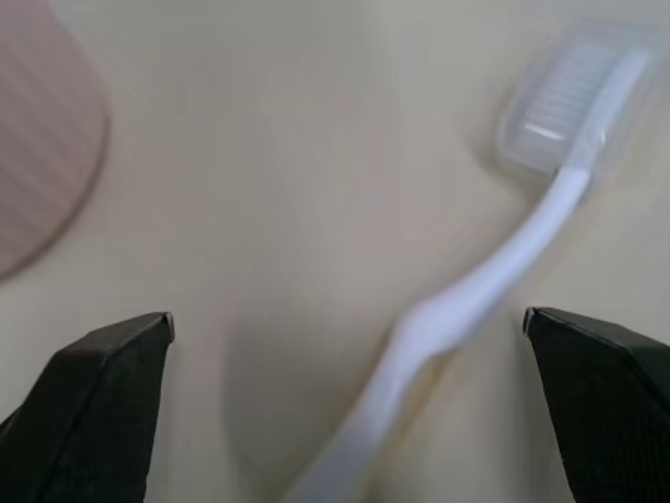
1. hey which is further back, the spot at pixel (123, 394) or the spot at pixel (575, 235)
The spot at pixel (575, 235).
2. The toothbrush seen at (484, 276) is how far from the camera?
11.2 cm.
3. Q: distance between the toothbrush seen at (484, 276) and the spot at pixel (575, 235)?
2.3 cm.
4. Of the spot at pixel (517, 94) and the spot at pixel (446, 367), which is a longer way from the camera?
The spot at pixel (517, 94).
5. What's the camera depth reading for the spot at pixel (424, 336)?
10.8 cm.
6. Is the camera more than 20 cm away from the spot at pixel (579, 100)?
No.
